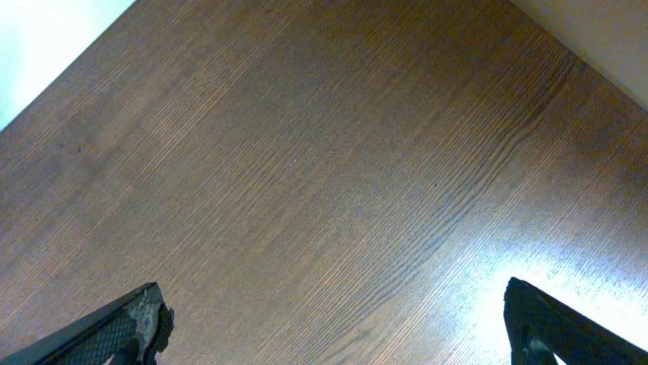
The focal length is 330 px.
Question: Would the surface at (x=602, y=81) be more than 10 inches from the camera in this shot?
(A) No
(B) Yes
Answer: (B) Yes

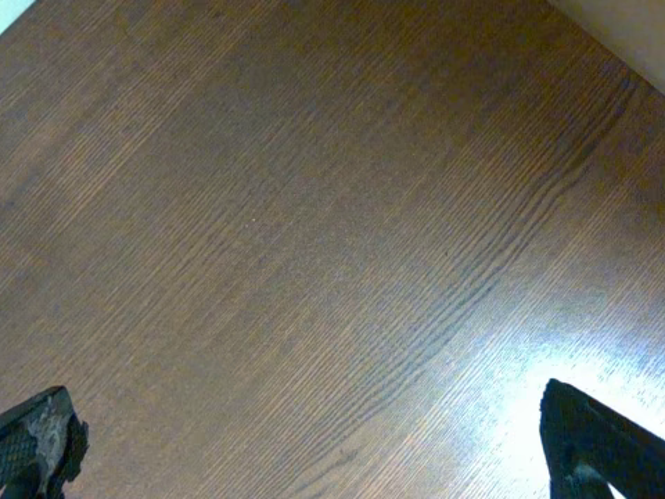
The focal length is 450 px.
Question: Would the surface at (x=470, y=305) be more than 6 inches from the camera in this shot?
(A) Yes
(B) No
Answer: (A) Yes

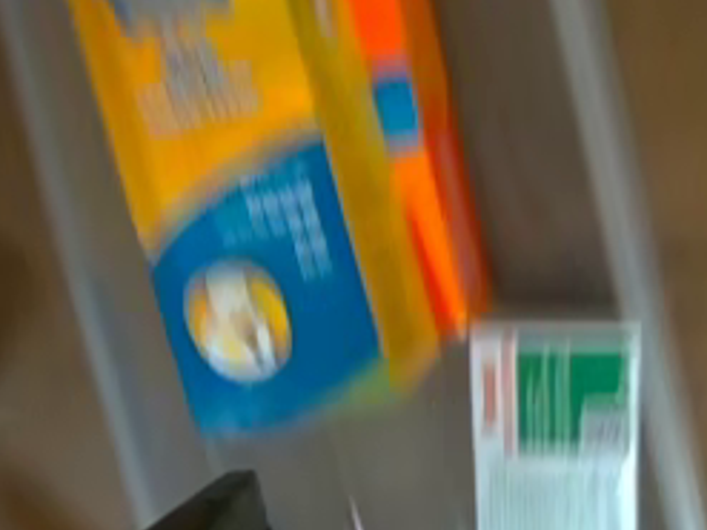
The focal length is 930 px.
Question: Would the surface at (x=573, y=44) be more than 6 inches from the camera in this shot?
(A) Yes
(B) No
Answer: (A) Yes

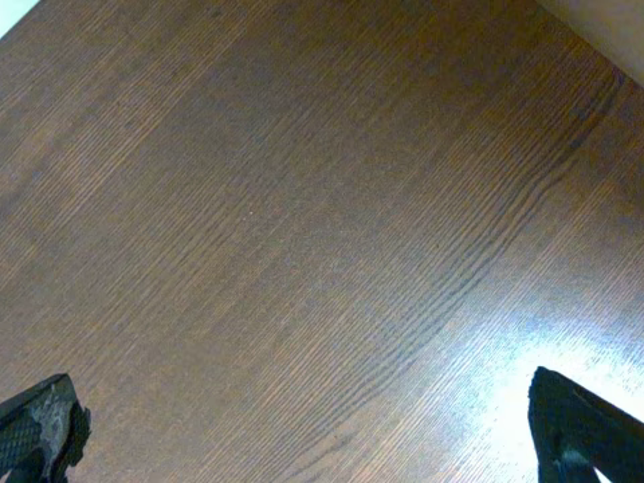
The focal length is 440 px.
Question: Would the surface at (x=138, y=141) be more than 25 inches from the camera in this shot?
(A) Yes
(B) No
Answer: (B) No

